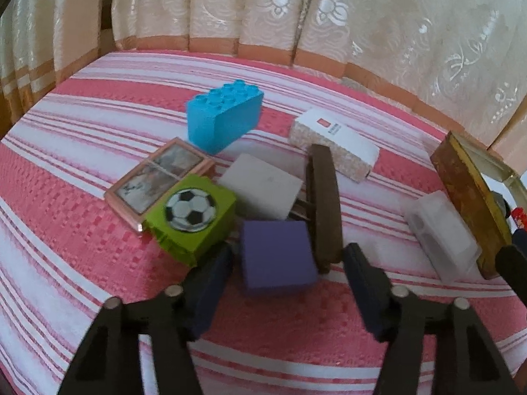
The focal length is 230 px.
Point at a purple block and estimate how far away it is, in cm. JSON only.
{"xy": [276, 253], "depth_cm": 11.1}
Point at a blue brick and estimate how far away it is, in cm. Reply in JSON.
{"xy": [221, 115], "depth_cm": 15.2}
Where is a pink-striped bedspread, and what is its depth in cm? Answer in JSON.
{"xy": [301, 354], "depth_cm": 9.6}
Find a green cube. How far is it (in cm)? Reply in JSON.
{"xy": [193, 216], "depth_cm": 10.1}
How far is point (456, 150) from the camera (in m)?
0.226
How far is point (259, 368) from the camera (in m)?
0.087
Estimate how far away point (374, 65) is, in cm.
33.5
